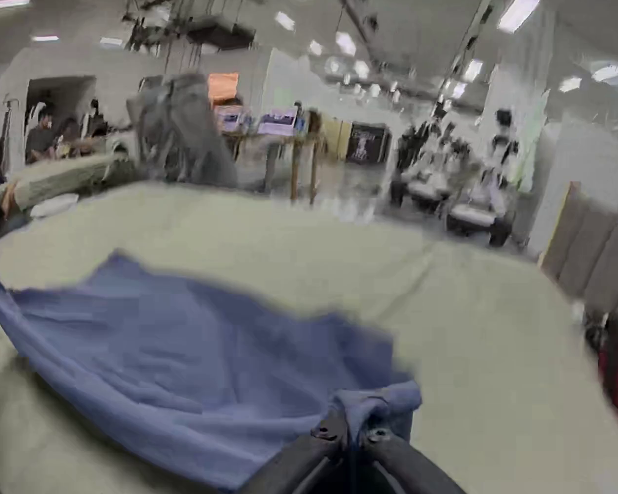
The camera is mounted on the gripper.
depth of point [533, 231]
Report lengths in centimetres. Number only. 233.1
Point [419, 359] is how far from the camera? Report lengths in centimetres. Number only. 36.3
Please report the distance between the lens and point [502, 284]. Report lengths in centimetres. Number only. 64.1
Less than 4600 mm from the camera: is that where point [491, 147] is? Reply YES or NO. YES.
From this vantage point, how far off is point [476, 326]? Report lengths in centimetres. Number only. 45.1
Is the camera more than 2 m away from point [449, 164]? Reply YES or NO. YES.
